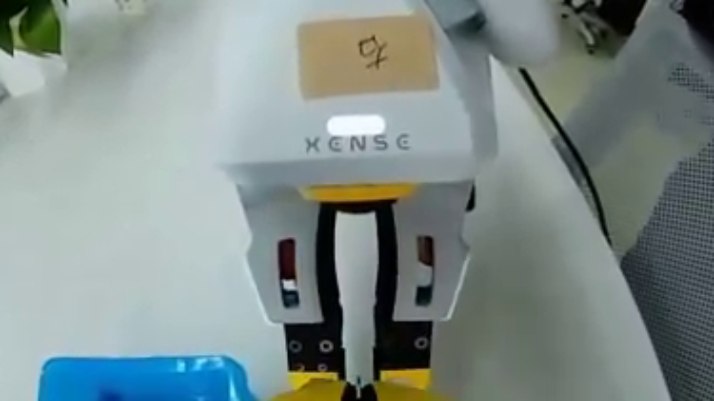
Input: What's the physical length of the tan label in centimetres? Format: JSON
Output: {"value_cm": 2.5}
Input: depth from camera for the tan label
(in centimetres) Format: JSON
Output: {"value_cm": 7.0}
